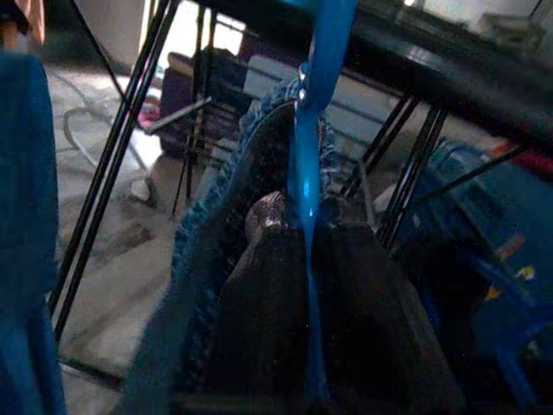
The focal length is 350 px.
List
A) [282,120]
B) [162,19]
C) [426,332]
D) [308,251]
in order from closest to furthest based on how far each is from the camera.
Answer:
1. [426,332]
2. [308,251]
3. [282,120]
4. [162,19]

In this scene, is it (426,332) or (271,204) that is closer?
(426,332)

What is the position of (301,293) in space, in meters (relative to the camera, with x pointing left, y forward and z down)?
(-0.004, 0.063, 0.016)

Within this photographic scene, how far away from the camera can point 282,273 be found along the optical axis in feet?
0.212

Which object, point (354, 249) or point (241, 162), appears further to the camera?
point (241, 162)

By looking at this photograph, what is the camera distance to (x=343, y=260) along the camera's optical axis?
69mm

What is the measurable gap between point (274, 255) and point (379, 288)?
2.1 cm

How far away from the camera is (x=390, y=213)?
2.417 feet

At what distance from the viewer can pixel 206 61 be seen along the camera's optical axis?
3.179 ft

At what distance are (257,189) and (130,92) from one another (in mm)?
631

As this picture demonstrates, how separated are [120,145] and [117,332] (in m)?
0.465

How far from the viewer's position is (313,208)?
87 millimetres

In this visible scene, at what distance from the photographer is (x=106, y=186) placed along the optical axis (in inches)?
27.25

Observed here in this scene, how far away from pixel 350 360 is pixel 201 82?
3.459 ft

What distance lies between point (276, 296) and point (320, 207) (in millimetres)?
35

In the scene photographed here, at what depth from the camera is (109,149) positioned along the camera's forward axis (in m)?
0.677

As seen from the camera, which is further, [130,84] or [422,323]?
[130,84]

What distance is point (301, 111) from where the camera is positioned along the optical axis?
0.098 metres

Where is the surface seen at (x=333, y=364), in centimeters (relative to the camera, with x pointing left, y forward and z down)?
(-1.1, 6.8, 3.1)

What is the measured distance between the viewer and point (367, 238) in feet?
0.250

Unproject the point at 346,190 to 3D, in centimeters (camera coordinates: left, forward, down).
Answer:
(-22.0, 109.1, -4.2)

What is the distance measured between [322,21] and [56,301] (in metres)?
0.809

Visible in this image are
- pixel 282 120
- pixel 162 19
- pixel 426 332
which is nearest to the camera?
pixel 426 332
